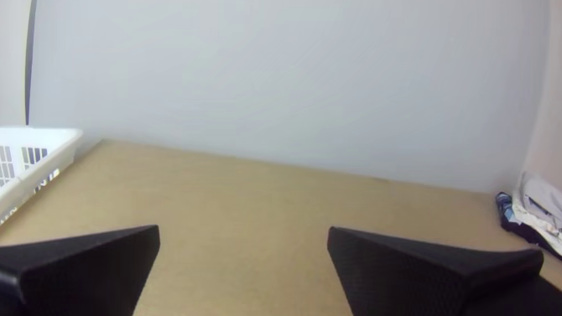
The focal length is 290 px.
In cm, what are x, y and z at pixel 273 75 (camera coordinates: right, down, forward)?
(-1.5, -20.5, 69.7)

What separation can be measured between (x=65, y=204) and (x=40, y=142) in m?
0.27

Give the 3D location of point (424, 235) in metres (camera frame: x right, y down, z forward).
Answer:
(0.233, 0.122, 0.411)

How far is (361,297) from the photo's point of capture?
0.274 ft

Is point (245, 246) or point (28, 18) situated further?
point (28, 18)

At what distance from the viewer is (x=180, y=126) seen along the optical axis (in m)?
0.71

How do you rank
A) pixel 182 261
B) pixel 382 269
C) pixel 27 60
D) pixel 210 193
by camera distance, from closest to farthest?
pixel 382 269 < pixel 182 261 < pixel 210 193 < pixel 27 60

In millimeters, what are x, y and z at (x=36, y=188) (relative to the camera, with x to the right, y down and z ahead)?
(-326, 41, 285)

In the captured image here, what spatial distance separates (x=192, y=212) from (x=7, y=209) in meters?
0.24

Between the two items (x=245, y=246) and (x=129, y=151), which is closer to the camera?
(x=245, y=246)

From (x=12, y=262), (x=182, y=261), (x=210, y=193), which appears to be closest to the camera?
(x=12, y=262)

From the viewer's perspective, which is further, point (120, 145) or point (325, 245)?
point (120, 145)

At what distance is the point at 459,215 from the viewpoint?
0.51 meters

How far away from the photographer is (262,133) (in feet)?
2.45

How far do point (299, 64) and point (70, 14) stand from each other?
2.137ft

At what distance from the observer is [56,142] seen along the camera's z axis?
429mm

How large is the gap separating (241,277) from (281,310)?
5.3cm

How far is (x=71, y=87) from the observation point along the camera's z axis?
63.9 centimetres

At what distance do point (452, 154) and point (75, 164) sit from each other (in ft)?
3.30

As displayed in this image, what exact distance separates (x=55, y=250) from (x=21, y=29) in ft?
3.19

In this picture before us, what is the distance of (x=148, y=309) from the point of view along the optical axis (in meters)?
0.20

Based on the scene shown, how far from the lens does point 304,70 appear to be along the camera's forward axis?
0.70 meters

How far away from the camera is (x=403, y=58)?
2.332ft
